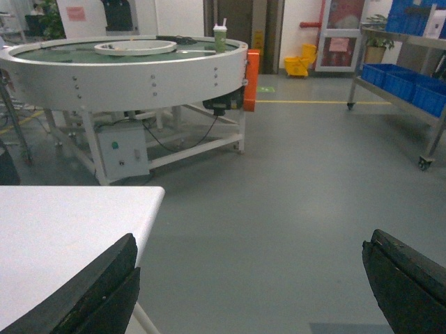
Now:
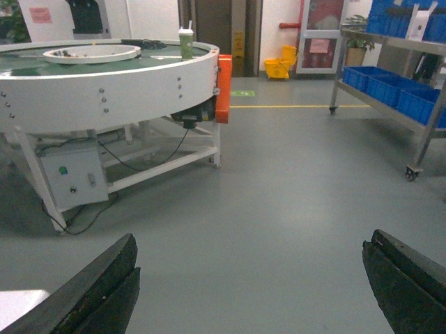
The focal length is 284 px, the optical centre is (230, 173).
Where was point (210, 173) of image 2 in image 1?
[234, 158]
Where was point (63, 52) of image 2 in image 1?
[109, 46]
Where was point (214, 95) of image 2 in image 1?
[243, 86]
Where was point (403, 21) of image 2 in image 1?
[421, 20]
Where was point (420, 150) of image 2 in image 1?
[433, 141]
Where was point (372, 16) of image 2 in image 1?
[391, 15]
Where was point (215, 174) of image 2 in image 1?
[239, 159]
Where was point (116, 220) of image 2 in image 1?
hidden
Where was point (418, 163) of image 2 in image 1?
[431, 153]
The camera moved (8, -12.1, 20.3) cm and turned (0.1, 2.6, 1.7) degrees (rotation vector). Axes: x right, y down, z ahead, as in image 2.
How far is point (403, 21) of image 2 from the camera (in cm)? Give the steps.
Match in image 1: (421, 20)
Lens distortion: small
Without the rotation = (421, 20) rotated by (-0.1, -2.6, -1.7) degrees = (398, 20)
Shift in x = 398 − 403 = -5 px, too small to triangulate
Depth by eye ≈ 225.3 cm
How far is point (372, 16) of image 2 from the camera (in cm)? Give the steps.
Match in image 1: (391, 15)
Lens distortion: small
Without the rotation = (391, 15) rotated by (-0.1, -2.6, -1.7) degrees = (370, 15)
Shift in x = 370 − 372 = -2 px, too small to triangulate
Depth by eye ≈ 270.7 cm
